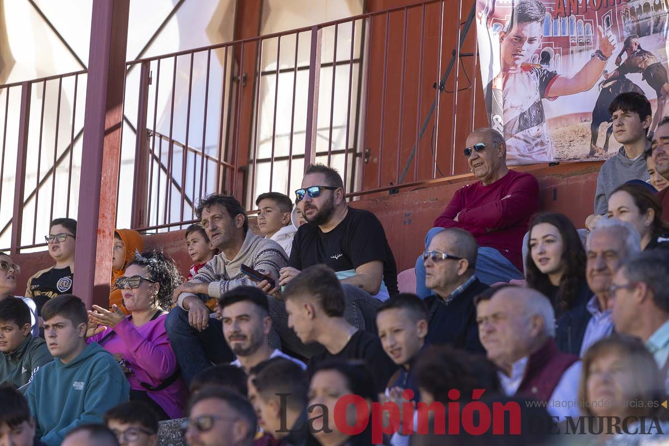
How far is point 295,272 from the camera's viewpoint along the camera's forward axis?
32.6 ft

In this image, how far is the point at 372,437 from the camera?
6875mm

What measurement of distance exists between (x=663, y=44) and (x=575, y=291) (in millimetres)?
3899

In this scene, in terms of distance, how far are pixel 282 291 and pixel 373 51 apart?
7.11 m

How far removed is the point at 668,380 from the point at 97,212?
586 centimetres

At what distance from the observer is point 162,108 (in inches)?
720

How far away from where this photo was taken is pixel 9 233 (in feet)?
60.8

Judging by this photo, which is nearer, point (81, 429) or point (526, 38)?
point (81, 429)

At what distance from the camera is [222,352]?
10609 millimetres

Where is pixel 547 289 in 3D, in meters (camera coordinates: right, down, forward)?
(0.87, 0.27, 8.48)

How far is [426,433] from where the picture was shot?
16.6 ft

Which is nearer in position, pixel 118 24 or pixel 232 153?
pixel 118 24

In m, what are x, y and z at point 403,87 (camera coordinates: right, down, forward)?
(0.48, -0.95, 14.44)

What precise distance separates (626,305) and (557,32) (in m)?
6.19

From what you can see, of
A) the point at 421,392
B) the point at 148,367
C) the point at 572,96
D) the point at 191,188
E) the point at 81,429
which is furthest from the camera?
the point at 191,188

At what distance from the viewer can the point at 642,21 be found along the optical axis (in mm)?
12039

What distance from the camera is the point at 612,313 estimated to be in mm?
6891

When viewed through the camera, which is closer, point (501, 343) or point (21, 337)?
point (501, 343)

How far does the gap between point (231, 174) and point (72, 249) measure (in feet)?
14.2

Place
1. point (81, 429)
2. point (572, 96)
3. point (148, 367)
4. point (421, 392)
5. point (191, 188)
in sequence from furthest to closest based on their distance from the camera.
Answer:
point (191, 188) > point (572, 96) > point (148, 367) > point (81, 429) > point (421, 392)

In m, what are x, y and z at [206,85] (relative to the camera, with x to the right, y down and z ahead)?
(-1.02, -1.09, 16.45)

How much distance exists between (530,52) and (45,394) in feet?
13.7

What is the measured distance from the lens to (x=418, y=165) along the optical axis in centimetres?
1620
